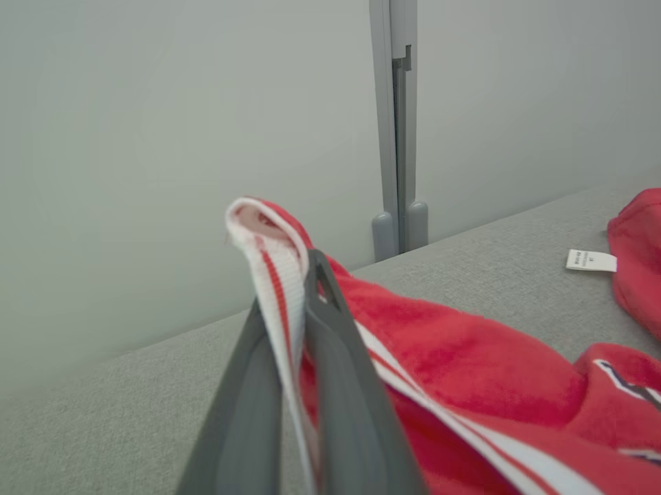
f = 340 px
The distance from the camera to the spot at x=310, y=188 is 55.3 cm.
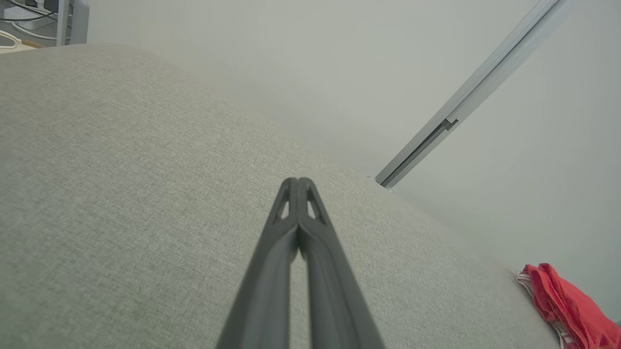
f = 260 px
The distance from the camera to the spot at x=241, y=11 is 61.7 cm.
